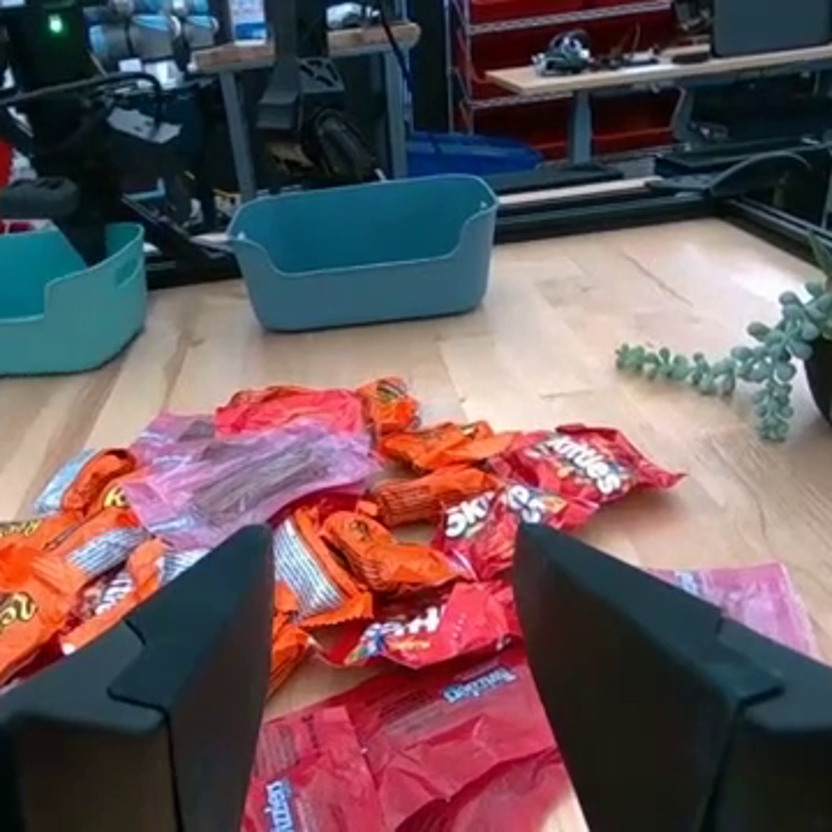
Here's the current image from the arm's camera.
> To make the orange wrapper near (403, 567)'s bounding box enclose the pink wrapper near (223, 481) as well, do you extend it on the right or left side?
Left
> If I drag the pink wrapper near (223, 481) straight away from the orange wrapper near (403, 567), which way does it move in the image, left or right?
Left
